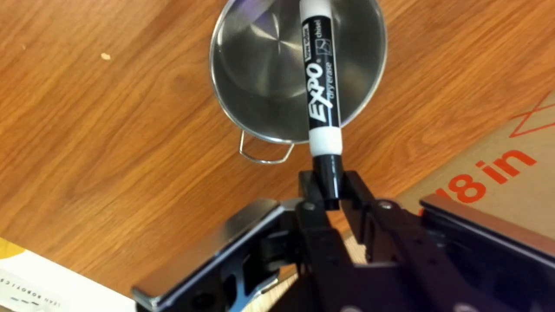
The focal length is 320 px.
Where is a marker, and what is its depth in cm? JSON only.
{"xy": [318, 51], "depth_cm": 16.5}
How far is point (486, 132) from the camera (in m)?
0.301
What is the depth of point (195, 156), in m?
0.270
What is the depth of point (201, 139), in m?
0.263
